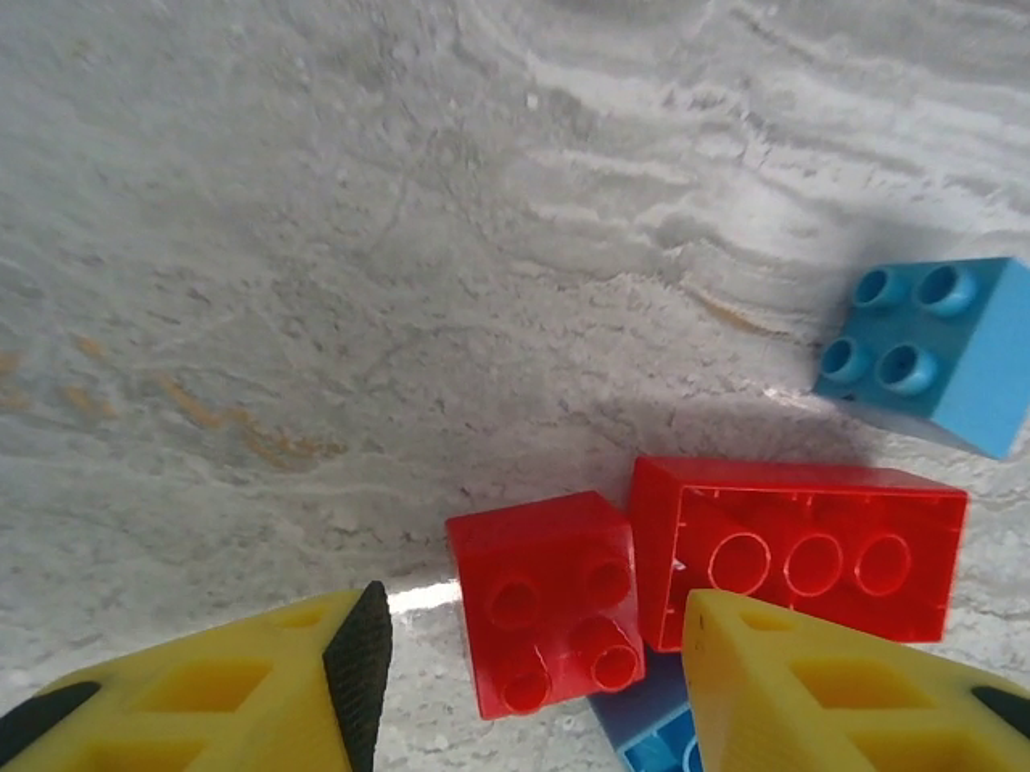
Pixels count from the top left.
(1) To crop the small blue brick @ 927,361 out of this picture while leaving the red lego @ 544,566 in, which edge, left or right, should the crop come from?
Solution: Right.
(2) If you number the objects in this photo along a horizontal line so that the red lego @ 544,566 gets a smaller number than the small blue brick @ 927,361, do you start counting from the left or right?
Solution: Left.
